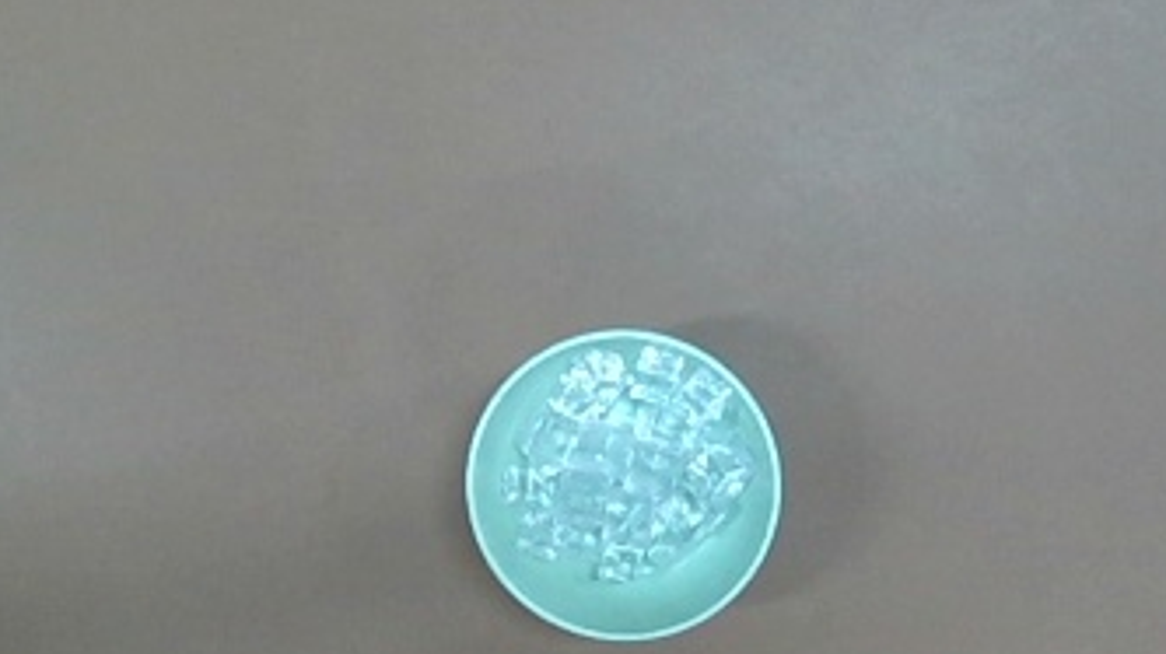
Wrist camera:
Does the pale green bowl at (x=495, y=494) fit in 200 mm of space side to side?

yes

